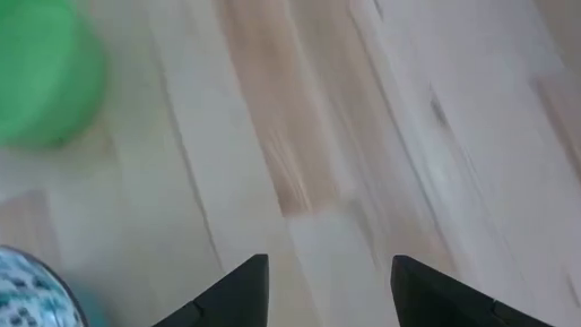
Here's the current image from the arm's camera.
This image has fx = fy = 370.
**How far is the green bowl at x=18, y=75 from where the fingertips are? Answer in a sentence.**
Measured at the fingertips, my distance to the green bowl at x=18, y=75 is 256 millimetres.

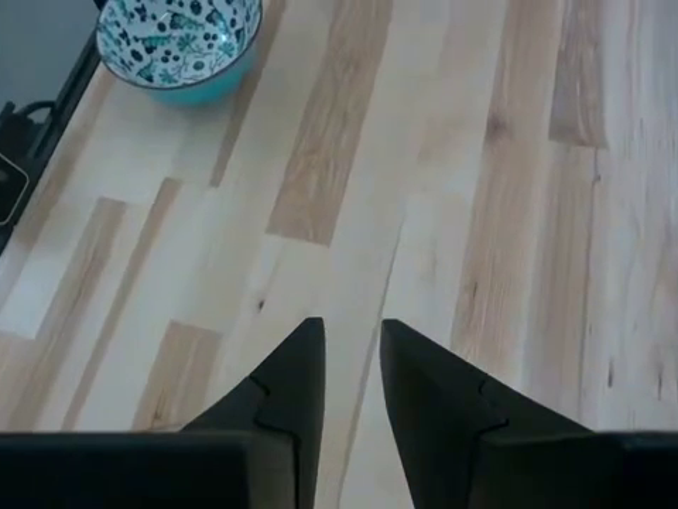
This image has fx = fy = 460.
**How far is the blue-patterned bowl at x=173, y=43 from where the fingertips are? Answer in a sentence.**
Measured at the fingertips, my distance to the blue-patterned bowl at x=173, y=43 is 336 millimetres.

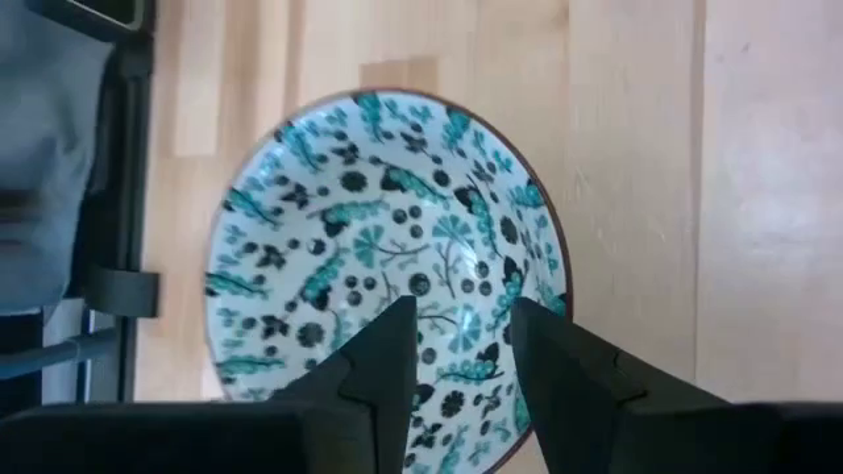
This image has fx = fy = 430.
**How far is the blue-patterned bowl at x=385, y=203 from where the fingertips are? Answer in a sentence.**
Measured at the fingertips, my distance to the blue-patterned bowl at x=385, y=203 is 67 millimetres.

